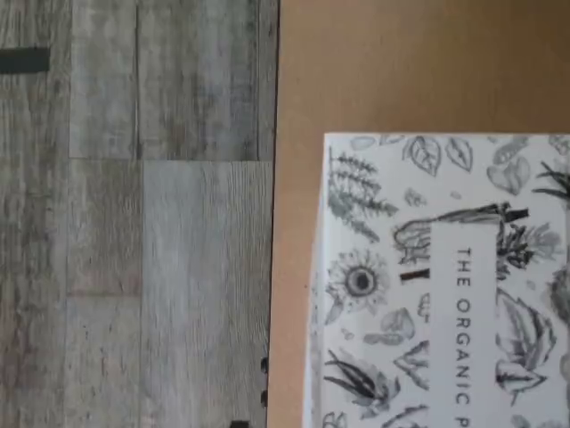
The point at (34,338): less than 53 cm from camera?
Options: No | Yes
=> Yes
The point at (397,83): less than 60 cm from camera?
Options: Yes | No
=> Yes
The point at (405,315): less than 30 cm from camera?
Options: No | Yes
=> Yes
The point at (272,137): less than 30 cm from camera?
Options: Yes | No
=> No
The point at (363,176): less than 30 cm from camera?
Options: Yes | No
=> Yes
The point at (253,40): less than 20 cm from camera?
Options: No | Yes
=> No
